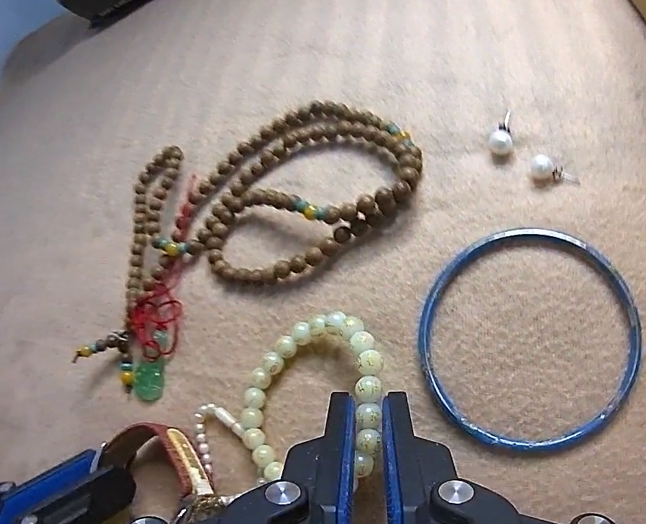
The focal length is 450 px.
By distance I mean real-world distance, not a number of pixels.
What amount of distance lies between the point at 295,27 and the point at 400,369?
0.201m

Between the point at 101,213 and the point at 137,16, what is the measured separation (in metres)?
0.238

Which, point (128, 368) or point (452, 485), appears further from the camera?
point (128, 368)

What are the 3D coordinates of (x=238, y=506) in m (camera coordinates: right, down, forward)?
(-0.016, 0.044, 0.072)

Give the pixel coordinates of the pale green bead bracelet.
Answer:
[304, 381]

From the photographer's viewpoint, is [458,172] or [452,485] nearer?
[452,485]

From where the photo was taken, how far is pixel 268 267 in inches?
6.60

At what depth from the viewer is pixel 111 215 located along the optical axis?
23.5cm

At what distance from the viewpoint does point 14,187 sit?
0.321m

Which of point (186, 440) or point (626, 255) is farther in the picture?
point (186, 440)

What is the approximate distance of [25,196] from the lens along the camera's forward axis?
303 millimetres

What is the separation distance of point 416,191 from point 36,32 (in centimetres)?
64.8

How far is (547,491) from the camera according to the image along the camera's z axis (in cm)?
10.6

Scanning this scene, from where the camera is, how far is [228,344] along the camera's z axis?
0.169 m

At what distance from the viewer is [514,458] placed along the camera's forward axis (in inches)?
4.48

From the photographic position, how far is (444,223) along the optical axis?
0.151 meters

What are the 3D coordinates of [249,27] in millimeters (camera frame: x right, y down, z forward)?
(-50, -149, 256)

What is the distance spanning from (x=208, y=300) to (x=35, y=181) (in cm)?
23.8
